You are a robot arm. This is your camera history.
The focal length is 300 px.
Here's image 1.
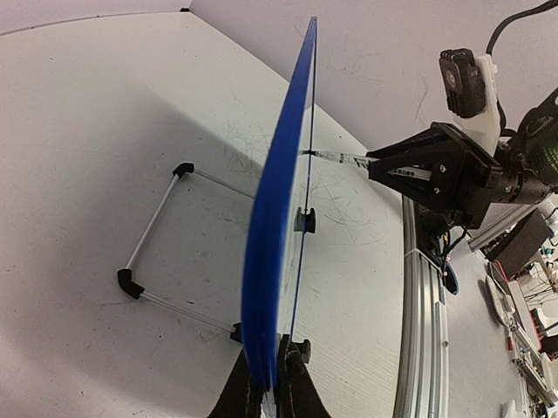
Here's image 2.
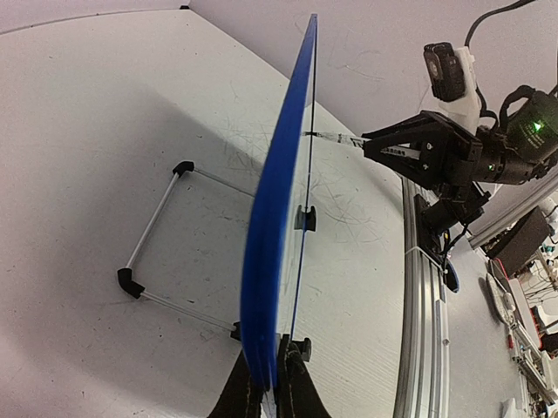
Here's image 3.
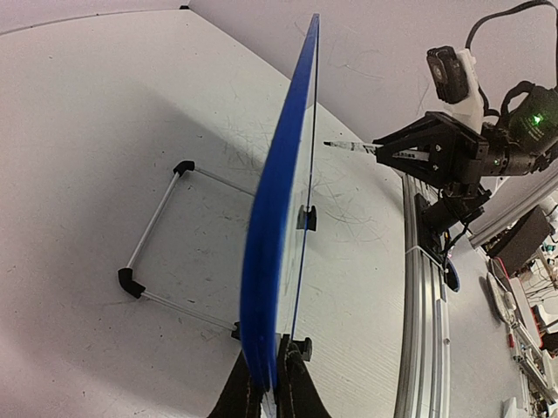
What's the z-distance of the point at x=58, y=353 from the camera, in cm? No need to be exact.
14 centimeters.
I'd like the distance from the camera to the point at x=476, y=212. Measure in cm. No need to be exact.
47 centimeters.
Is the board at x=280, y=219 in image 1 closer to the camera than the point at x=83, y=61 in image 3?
Yes.
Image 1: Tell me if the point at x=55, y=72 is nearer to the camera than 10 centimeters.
No.
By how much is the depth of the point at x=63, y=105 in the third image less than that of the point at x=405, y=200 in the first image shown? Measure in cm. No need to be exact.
36 centimeters.
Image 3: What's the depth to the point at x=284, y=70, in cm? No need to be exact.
69 centimeters.
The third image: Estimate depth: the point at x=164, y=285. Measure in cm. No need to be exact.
22 centimeters.
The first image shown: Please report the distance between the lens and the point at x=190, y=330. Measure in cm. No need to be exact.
21 centimeters.
